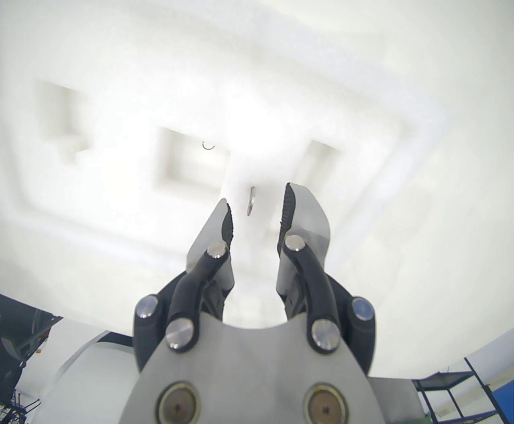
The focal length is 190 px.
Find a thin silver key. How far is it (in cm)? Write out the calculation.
Location: (251, 200)
Edge pixels: (249, 216), (253, 186)
Apparent size = √((253 - 249)² + (216 - 186)²) = 30 px
Physical size ≈ 2.4 cm
Distance = focal length × physical size / apparent size = 190 × 2.4 / 30 = 15.2 cm
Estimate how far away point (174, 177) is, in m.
0.147
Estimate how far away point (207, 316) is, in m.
0.064
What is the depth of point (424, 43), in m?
0.113
